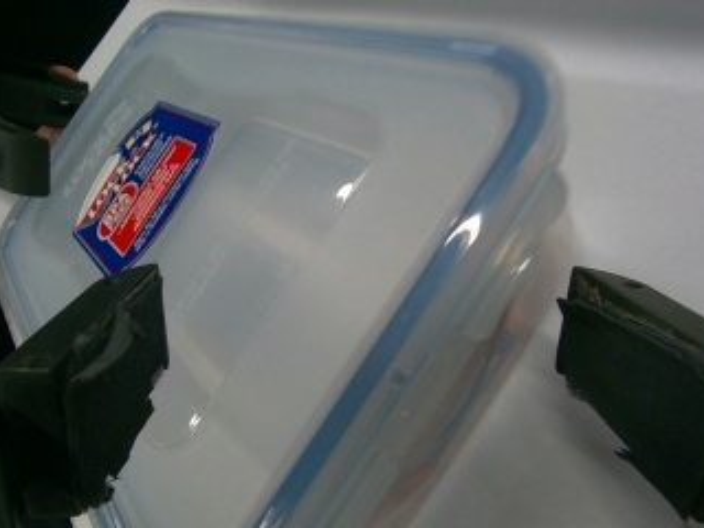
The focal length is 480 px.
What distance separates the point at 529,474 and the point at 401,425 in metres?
0.036

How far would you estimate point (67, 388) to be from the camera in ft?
0.195

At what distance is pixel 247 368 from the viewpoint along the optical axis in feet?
0.600

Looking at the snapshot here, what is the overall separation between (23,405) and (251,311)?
135mm

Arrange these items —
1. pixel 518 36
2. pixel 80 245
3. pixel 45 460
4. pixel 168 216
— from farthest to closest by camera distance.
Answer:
pixel 518 36
pixel 80 245
pixel 168 216
pixel 45 460

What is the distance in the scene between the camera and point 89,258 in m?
0.138

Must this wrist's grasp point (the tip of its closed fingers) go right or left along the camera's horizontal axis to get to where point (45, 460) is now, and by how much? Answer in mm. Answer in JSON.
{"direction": "left", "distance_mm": 42}

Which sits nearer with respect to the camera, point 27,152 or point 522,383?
point 522,383

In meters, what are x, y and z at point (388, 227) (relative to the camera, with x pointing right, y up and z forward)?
(0.013, 0.013, 0.171)

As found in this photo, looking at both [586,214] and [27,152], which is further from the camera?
[27,152]

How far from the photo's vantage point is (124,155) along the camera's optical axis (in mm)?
150

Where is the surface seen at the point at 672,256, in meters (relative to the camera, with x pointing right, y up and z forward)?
(0.078, 0.002, 0.122)

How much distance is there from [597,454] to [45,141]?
197 mm

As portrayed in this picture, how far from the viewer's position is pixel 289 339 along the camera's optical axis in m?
0.178

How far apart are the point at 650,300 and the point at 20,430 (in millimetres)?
94

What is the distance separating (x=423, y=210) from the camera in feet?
0.543

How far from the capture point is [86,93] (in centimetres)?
22.9

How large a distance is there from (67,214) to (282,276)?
0.264 ft

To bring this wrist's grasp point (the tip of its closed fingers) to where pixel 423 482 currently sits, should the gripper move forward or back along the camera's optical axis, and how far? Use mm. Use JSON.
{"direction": "forward", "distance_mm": 21}

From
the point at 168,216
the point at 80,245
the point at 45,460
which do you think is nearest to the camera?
the point at 45,460

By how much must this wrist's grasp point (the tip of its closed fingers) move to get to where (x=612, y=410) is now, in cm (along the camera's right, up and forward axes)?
(4.2, -1.8, -3.0)

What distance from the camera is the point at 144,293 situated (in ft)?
0.267

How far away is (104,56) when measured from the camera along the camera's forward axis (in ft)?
1.310

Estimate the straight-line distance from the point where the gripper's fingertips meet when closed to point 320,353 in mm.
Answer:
62

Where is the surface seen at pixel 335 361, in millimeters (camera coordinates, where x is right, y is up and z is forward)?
(-6, -33, 163)

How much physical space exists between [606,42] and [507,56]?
30 mm

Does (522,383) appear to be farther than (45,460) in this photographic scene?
Yes
